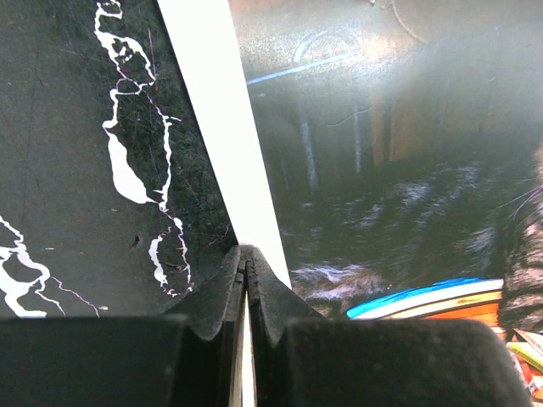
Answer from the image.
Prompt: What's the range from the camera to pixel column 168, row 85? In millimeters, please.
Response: ~100 millimetres

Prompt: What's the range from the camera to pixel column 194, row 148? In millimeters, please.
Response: ~114 millimetres

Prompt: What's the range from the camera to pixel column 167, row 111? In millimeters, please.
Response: ~104 millimetres

